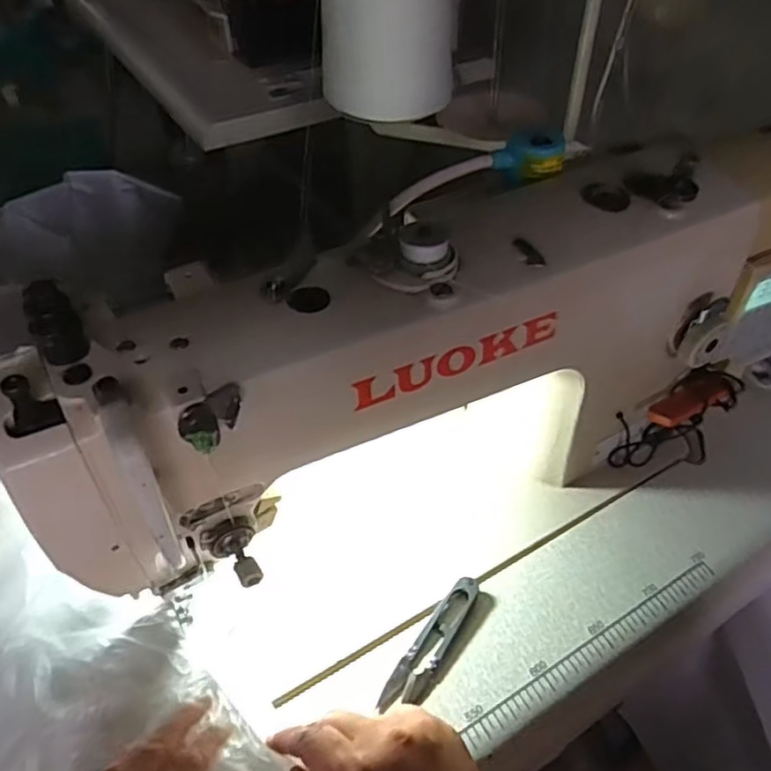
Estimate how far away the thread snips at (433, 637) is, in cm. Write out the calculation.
Endpoints: (465, 577), (383, 713)
Real size ≈ 10.3 cm
Size in the image = √((465 - 383)² + (713 - 577)²) = 159 px
Focal length ≈ 670 px
Distance from the camera = focal length × real size / size in the image = 670 × 10.3 / 159 = 43.4 cm
